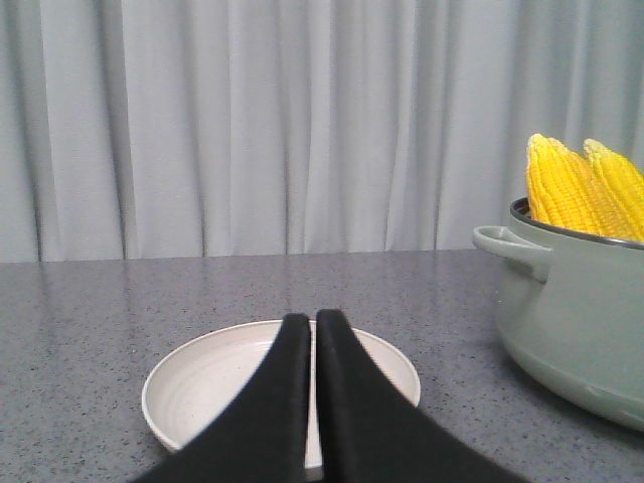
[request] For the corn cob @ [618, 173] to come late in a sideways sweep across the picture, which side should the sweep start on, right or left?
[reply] left
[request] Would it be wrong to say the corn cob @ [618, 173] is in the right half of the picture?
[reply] no
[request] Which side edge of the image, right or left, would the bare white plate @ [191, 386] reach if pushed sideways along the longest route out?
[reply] right
